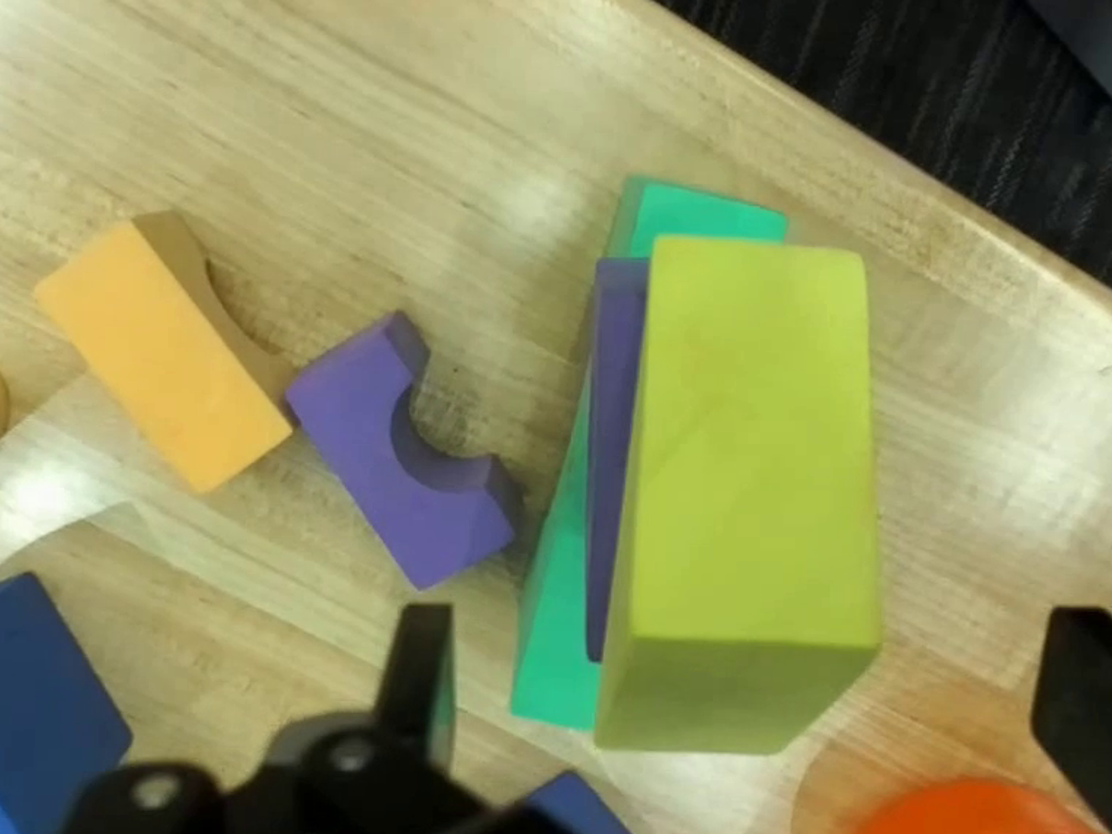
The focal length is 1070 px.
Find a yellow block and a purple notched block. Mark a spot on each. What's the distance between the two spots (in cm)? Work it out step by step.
Yellow block: at (753, 454), depth ≈ 16.7 cm
Purple notched block: at (389, 454), depth ≈ 32.1 cm
Difference across the image ≈ 8.1 cm
Depth difference = 32.1 − 16.7 = 15.4 cm
Total distance = √(difference across the image² + depth difference²) = √(8.1² + 15.4²) = 17.4 cm
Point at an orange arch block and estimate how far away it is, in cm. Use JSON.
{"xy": [164, 349], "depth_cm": 31.3}
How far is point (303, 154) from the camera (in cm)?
33.0
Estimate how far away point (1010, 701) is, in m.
0.39
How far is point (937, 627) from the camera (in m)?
0.38
